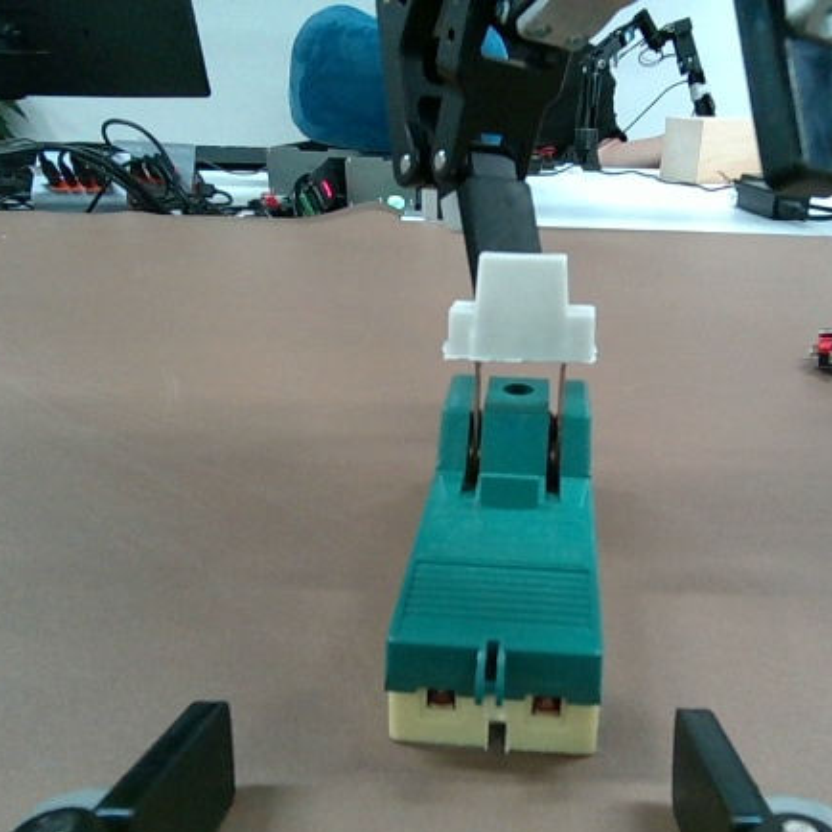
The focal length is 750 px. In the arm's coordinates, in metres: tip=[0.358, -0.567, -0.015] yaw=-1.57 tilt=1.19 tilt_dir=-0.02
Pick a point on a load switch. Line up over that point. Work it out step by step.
Load switch: at (499, 576)
Spot straight below the gripper: (455, 749)
Gap right in the picture ≈ 0.008 m
Gap up in the picture ≈ 0.020 m
Picture right, in the arm's axes = (cos(yaw), sin(yaw)) = (cos(-1.57), sin(-1.57)) = (0.001, -1.000)
Picture up, in the arm's axes = (-sin(yaw), cos(yaw)) = (1.000, 0.001)
Move = gap right × picture right + gap up × picture up = 0.008 × (0.001, -1.000) + 0.020 × (1.000, 0.001) = (0.020, -0.008) m
Target = tip + move = (0.358, -0.567) + (0.020, -0.008) = (0.378, -0.575) m
Distance to move = √(0.020² + (-0.008)²) = 0.022 m
Lined up to begin with (within 0.02 m)? 0.022 ≥ 0.02, so no
